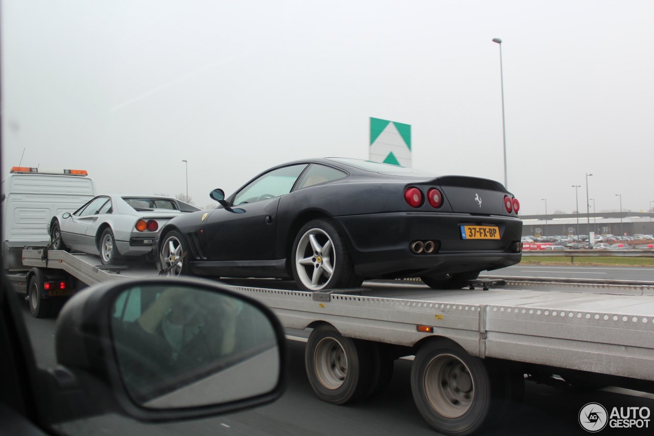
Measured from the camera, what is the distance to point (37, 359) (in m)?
1.30

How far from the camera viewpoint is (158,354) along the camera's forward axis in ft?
4.51

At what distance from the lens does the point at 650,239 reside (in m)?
54.2

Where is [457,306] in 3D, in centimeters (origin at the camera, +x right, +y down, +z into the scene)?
(80, 54, 330)

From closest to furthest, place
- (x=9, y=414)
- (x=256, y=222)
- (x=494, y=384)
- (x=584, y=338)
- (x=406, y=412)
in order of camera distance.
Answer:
(x=9, y=414)
(x=584, y=338)
(x=494, y=384)
(x=406, y=412)
(x=256, y=222)

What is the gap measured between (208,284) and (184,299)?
0.08 m

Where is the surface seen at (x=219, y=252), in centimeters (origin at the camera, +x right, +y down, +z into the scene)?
(-108, 35, 539)

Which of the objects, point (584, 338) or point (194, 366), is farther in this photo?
point (584, 338)

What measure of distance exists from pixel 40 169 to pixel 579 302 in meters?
10.6

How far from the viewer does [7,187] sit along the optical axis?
1010cm

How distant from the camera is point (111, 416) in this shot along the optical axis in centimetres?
133

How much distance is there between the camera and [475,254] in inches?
162

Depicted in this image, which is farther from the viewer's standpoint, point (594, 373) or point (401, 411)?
point (401, 411)

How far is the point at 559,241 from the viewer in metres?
56.6

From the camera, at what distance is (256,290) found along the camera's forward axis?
473cm

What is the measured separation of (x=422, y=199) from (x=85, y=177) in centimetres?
932

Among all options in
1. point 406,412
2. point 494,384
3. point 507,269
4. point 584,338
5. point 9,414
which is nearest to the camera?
point 9,414

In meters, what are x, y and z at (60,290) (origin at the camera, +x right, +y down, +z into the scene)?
(-3.79, 1.03, 7.64)

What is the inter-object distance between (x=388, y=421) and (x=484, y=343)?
3.17 ft

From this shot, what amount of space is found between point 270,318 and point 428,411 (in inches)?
90.0

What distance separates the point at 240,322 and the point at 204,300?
130mm

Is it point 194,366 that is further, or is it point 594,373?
point 594,373

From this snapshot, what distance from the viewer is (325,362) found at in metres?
4.28
